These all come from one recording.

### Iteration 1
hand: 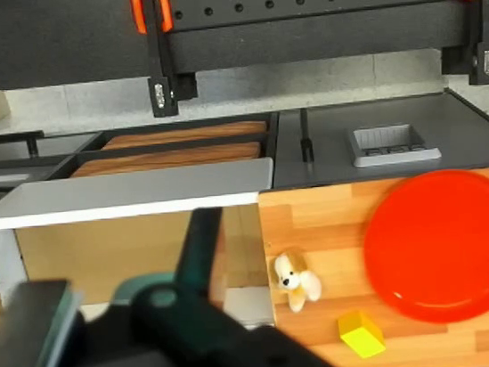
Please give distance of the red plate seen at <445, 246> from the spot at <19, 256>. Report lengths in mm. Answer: I get 530 millimeters.
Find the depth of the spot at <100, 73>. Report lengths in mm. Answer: 615 millimeters.

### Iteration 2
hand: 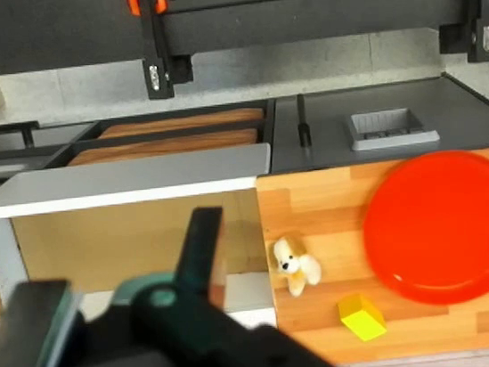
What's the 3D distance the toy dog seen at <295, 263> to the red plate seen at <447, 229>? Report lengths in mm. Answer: Roughly 170 millimeters in a straight line.
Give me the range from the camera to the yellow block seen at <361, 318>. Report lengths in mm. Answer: 713 millimeters from the camera.
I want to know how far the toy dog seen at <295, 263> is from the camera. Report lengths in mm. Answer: Looks like 709 millimeters.
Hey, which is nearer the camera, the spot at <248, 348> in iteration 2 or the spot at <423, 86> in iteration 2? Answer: The nearer one is the spot at <248, 348> in iteration 2.
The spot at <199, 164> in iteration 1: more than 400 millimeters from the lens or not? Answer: Yes.
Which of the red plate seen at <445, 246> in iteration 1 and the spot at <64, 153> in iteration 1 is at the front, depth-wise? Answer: The red plate seen at <445, 246> in iteration 1, by the look of it.
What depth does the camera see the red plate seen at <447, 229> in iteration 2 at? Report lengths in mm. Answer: Roughly 703 millimeters.
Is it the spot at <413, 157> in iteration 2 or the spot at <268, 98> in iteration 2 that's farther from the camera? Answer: That would be the spot at <268, 98> in iteration 2.
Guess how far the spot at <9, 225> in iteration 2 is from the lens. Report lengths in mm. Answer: The depth is 843 millimeters.
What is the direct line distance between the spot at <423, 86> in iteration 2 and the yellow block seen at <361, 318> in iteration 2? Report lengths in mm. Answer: They're about 556 millimeters apart.
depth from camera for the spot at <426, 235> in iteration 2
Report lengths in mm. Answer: I'd say 708 millimeters.
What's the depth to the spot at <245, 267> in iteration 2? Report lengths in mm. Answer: The depth is 863 millimeters.
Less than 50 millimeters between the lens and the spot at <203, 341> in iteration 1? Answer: No.
